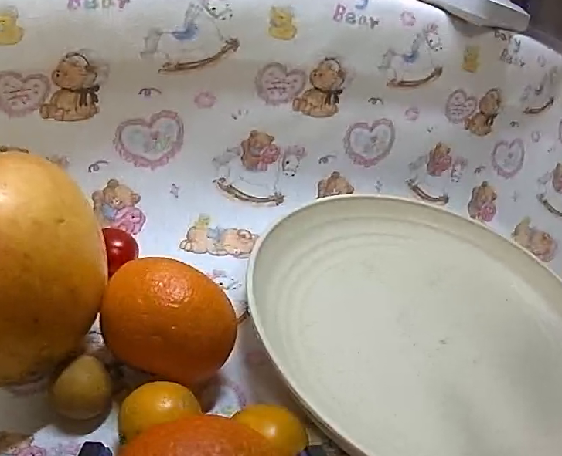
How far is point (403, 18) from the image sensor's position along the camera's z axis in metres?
0.254

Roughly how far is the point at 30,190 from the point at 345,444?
0.126 meters

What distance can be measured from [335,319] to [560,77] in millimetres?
288

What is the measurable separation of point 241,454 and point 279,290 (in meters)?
0.111

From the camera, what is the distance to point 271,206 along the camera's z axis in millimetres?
282

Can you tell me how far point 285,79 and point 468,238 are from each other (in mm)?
144

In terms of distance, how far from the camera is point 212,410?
16.7 cm

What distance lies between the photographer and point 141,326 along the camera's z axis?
14.8cm

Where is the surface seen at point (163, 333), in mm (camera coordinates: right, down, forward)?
(-38, 34, 149)

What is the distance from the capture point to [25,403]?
151 millimetres

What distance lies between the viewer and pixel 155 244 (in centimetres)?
24.7

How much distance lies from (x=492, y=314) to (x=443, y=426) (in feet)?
0.305

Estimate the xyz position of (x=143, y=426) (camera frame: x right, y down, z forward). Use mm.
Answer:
(-41, 60, 130)

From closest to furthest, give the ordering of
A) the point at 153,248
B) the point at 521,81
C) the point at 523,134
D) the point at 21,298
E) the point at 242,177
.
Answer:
the point at 21,298, the point at 153,248, the point at 242,177, the point at 521,81, the point at 523,134

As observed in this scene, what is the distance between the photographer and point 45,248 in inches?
5.02

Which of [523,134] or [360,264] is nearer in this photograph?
[360,264]

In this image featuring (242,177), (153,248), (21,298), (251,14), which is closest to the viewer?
(21,298)

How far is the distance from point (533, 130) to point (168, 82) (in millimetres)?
281

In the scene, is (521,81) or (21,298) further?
(521,81)

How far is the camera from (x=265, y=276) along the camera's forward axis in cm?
20.6

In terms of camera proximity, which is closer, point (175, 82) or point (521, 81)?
point (175, 82)

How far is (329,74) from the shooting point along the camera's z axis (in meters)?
0.257

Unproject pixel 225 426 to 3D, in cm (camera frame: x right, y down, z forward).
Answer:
(-1.3, 4.8, 10.8)
